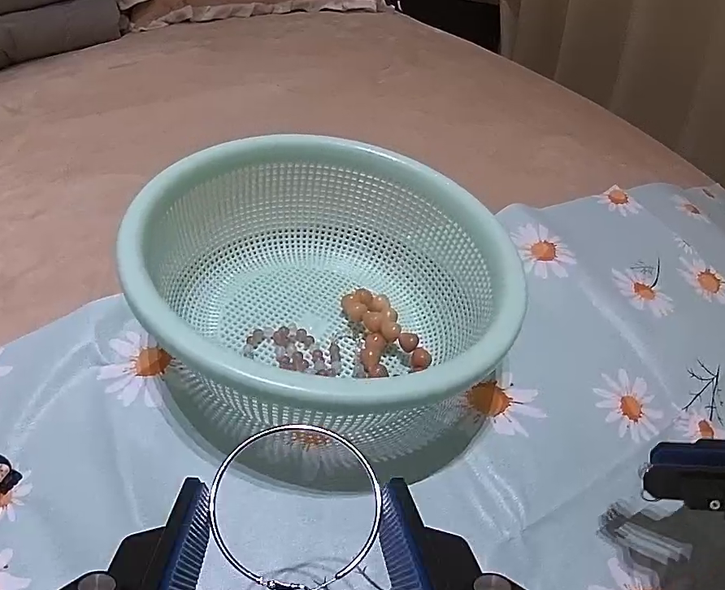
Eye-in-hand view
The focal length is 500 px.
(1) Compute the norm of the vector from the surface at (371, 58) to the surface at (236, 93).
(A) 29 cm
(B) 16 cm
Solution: (A)
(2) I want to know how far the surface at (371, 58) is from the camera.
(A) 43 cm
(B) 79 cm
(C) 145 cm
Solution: (B)
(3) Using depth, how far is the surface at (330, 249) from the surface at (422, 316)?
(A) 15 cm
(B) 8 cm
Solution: (B)
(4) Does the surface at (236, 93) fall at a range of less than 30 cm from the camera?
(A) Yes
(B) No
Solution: (B)
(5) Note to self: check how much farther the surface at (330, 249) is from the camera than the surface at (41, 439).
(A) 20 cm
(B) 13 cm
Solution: (B)
